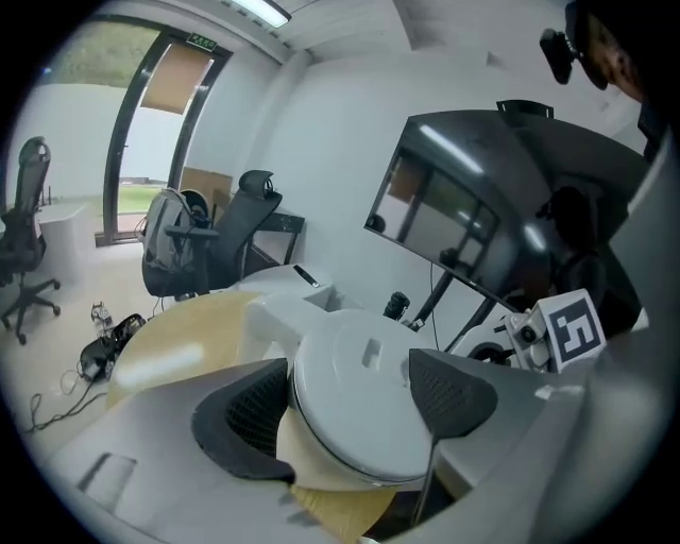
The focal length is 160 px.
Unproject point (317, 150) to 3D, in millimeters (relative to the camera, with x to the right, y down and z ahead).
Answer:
(-232, -1065, 1186)

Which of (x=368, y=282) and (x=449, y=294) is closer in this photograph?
(x=449, y=294)

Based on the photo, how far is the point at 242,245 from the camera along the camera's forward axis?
819 millimetres

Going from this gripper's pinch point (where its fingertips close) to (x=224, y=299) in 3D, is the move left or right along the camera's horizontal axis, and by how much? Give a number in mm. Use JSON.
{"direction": "left", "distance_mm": 336}

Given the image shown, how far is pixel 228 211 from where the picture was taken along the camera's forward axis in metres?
0.929

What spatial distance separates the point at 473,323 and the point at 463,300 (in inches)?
13.87

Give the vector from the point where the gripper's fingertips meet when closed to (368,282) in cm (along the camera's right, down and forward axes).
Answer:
(16.7, 1.5, 102.8)

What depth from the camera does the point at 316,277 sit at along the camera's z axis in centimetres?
117.4

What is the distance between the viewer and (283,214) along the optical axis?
3.700 feet

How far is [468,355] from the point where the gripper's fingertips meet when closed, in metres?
0.139

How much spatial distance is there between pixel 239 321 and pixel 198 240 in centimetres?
46.9

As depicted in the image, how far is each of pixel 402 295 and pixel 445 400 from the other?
0.634m

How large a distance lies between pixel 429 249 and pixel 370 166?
79.8cm

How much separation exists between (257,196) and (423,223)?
92.5 cm

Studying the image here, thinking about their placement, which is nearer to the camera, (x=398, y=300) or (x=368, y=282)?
(x=398, y=300)

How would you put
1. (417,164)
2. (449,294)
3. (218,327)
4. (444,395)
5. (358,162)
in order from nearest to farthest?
(444,395), (218,327), (417,164), (449,294), (358,162)

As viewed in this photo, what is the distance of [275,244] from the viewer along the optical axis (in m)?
1.503

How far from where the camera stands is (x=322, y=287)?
1.093m

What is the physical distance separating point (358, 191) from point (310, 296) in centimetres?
80.5

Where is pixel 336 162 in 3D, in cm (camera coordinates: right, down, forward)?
(-6.0, -87.9, 112.3)

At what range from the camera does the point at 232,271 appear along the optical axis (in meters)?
0.846

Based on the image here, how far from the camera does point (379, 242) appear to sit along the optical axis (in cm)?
105.6

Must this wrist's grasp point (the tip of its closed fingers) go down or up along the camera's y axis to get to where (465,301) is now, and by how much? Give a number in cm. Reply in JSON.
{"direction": "down", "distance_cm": 11.6}

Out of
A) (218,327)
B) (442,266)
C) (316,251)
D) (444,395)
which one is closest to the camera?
(444,395)

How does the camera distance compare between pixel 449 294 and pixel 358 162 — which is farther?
pixel 358 162

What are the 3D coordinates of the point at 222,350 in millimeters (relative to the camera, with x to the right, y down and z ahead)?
(-244, 156, 259)

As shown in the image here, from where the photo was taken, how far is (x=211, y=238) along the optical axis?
1.867 ft
